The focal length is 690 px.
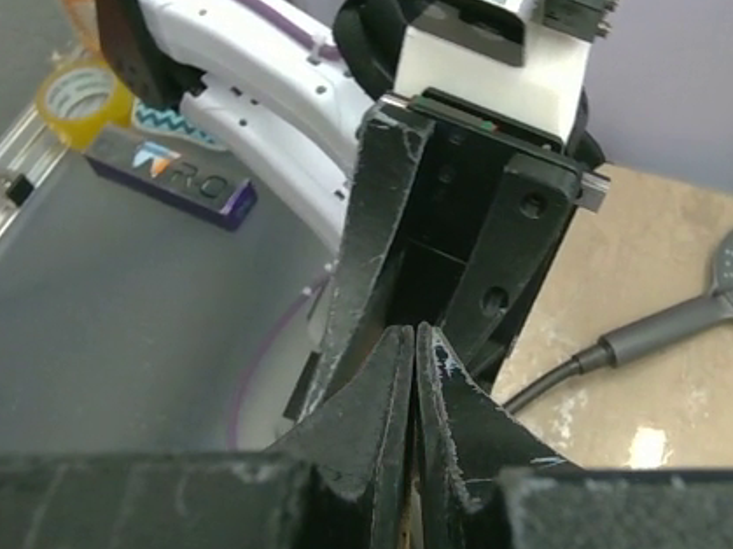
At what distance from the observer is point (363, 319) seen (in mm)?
221

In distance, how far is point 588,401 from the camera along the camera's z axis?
0.60 metres

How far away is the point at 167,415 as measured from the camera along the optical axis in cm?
64.3

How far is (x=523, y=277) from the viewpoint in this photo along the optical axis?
8.17 inches

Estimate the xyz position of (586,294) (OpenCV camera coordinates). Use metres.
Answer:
(0.215, 0.020, 0.656)

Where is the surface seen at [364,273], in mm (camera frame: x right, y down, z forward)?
(0, 0, 220)

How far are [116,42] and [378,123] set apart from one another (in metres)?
0.32

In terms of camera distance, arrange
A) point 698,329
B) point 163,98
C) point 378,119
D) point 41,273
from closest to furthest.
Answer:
point 378,119 → point 163,98 → point 698,329 → point 41,273

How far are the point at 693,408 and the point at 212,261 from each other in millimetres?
483

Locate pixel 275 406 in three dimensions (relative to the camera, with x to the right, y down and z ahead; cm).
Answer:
(-8.1, 11.9, 63.5)

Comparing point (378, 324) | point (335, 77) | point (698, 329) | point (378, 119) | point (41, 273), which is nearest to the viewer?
point (378, 119)

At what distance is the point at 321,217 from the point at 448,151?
0.30m

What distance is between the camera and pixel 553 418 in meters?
0.60

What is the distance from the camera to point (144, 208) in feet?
2.50

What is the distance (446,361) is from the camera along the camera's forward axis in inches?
4.63

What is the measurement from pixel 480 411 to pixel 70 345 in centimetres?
67.2

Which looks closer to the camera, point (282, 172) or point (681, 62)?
point (282, 172)

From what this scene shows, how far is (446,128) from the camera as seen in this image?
8.39 inches

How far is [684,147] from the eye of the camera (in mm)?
696

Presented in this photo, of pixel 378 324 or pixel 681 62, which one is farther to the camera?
pixel 681 62

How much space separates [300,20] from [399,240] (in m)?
0.23

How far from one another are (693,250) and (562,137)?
522mm

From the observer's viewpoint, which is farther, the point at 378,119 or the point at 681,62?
the point at 681,62
